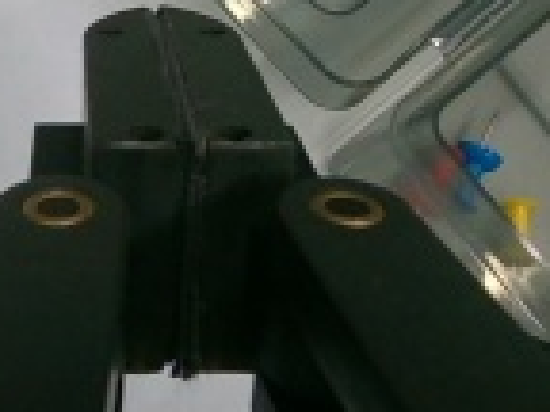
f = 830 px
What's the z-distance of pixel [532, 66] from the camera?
0.179 m.
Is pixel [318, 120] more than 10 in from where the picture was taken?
No.
